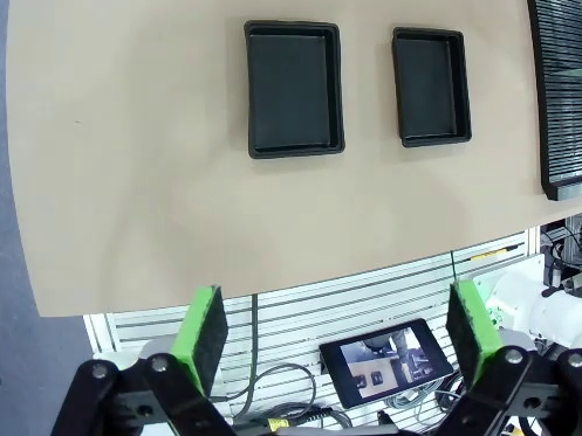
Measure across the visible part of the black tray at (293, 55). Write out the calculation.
True size ≈ 13.0 cm
Edge pixels: (250, 90), (340, 87)
Size in the image = √((340 − 250)² + (90 − 87)²) = 90 px
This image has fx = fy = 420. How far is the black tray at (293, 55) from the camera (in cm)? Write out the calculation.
Depth = focal length × true size / size in the image = 420 × 13.0 / 90 = 60.7 cm
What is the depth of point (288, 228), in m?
0.61
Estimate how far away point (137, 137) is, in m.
0.53
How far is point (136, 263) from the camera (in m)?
0.54
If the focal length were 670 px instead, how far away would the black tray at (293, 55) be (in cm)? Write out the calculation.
Depth = focal length × true size / size in the image = 670 × 13.0 / 90 = 96.8 cm
